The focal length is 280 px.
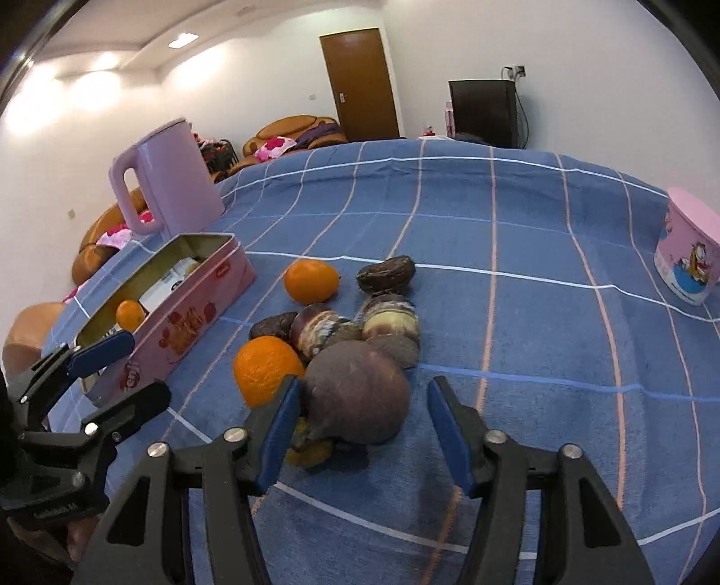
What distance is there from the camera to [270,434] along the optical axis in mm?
77

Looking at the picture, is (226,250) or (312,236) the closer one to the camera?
(226,250)

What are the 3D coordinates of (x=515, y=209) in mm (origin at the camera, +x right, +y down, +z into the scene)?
(165, -108, 253)

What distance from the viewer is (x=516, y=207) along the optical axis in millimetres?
253

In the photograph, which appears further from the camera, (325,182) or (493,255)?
(325,182)

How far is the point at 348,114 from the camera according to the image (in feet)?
11.16

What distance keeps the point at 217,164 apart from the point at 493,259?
159.16 inches

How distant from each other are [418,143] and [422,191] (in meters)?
0.08

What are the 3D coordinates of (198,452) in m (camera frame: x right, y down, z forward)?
(-0.051, 0.044, 0.067)

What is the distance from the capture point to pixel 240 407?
0.15 metres

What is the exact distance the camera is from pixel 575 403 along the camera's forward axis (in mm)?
109

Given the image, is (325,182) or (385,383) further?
(325,182)

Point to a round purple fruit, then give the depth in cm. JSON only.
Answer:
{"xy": [360, 391], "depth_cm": 10.3}

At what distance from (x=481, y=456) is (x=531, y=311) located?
0.429ft

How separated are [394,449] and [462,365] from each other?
0.06 metres

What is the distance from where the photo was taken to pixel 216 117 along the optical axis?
2994 millimetres

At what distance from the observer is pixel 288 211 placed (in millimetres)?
361

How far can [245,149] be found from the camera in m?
3.09
